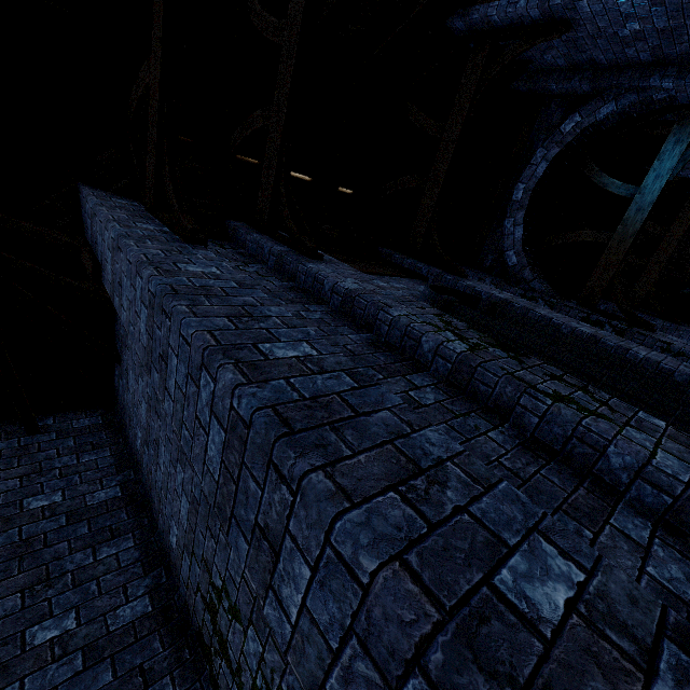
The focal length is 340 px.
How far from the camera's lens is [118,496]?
4.41 metres

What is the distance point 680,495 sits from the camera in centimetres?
187

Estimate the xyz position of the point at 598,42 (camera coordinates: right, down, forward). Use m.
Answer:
(4.78, -5.70, 6.50)

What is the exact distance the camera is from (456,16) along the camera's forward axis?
6586mm

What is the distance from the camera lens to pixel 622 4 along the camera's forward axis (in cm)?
503

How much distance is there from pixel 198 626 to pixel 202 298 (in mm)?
2968

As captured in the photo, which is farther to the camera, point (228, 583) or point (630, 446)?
point (228, 583)

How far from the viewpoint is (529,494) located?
1860 mm

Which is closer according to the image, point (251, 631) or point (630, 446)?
point (630, 446)

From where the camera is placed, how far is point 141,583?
362cm

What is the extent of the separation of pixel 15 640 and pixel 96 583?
0.63 meters

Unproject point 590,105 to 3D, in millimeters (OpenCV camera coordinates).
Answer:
(5438, -5318, 7648)

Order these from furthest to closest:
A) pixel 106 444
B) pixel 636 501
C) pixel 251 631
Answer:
pixel 106 444, pixel 251 631, pixel 636 501

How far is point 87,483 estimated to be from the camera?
14.6 ft

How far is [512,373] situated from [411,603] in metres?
2.17

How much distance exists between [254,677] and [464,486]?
2157 mm

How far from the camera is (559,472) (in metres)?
2.12

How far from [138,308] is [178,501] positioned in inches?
74.2

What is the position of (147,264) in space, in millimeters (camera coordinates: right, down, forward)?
(-1533, -623, 2674)

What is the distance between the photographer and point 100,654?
305cm

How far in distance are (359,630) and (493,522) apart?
1.82ft

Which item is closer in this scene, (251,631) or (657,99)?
(251,631)

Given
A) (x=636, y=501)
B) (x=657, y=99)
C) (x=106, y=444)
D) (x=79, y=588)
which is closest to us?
(x=636, y=501)
